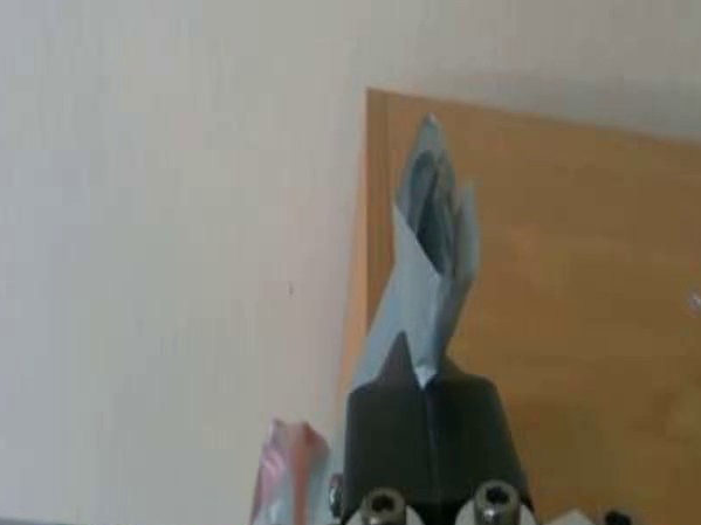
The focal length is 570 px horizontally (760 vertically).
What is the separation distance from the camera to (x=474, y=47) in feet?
1.416

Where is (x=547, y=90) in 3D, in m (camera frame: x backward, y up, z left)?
(-0.441, 0.099, -0.152)

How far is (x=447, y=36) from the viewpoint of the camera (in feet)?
1.408

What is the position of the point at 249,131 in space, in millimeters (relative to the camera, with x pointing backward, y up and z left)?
(-460, 77, 78)

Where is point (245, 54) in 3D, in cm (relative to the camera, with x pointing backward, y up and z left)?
(-43.7, 11.5, 7.7)

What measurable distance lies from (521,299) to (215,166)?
0.963 ft

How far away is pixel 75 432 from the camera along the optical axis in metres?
0.587

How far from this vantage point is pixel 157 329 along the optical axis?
0.534 m

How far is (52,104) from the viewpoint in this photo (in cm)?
45.3

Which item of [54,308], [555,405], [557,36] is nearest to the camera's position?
[555,405]

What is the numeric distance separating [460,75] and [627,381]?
267mm

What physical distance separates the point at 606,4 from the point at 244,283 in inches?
13.20

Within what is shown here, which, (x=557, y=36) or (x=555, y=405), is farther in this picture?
(x=557, y=36)

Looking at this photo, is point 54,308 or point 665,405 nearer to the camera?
point 665,405

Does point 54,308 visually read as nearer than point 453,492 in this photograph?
No

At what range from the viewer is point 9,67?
0.443 meters

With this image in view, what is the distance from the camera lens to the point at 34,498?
0.628m

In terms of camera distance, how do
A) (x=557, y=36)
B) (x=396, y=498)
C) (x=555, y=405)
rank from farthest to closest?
(x=557, y=36)
(x=555, y=405)
(x=396, y=498)

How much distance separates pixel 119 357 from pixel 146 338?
0.107ft

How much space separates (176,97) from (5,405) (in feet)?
1.031

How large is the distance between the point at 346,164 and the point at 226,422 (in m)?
0.245

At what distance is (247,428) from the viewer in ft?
1.909

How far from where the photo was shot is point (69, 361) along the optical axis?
1.806ft
